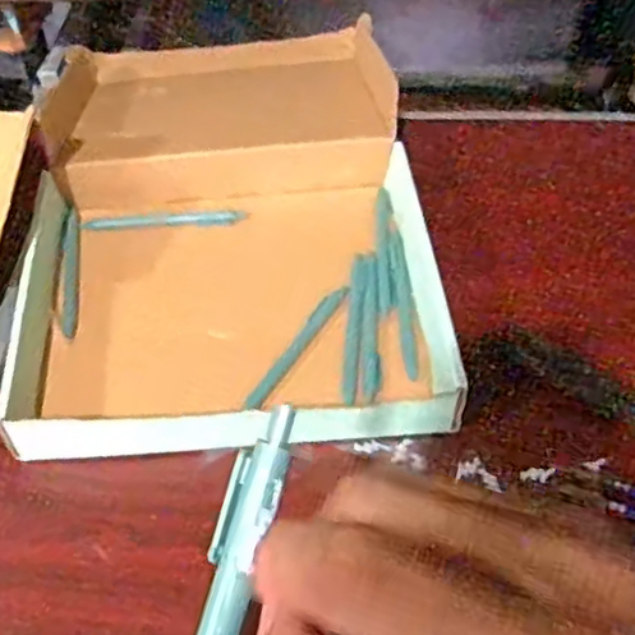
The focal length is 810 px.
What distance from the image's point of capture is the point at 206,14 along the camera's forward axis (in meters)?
0.877

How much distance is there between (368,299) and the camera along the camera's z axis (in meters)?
0.627

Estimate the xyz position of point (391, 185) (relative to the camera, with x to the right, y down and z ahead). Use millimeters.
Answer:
(62, -112, 690)

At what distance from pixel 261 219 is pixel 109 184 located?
13.5 centimetres

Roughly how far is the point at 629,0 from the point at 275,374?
1.918 ft

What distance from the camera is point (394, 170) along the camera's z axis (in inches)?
27.10

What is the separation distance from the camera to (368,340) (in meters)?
0.606

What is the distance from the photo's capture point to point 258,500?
0.210 meters

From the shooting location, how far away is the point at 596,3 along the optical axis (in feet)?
2.849

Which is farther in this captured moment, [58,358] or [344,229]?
[344,229]

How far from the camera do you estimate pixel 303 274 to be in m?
0.712

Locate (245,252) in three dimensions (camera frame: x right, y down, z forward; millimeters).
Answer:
(-64, -58, 709)

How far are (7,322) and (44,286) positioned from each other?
7.1 centimetres

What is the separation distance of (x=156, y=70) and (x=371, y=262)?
341 millimetres

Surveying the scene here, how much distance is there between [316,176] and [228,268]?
0.111 m

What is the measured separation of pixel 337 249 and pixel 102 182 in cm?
21.1

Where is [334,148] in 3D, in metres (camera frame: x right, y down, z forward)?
(0.014, -0.146, 0.695)

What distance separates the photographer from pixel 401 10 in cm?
88.4

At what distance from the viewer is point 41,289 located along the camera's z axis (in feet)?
2.044

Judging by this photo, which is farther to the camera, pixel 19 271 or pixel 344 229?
pixel 344 229
